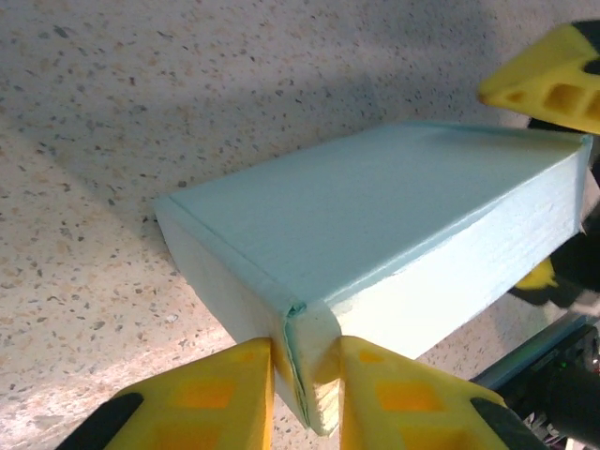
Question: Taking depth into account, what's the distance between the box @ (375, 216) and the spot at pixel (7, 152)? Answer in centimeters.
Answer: 13.8 cm

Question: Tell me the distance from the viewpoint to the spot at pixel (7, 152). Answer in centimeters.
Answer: 13.6 cm

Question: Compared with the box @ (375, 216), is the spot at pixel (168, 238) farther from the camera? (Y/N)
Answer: Y

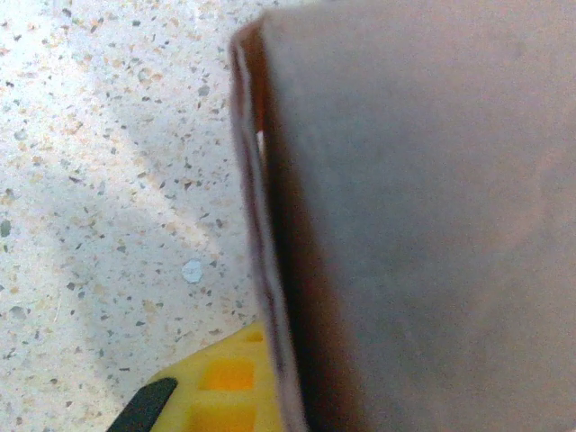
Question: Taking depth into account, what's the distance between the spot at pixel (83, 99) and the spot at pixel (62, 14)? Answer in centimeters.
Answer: 3.7 cm

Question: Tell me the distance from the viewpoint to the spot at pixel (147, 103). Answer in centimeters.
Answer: 13.5 cm

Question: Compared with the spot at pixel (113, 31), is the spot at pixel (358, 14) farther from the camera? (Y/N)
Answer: Y

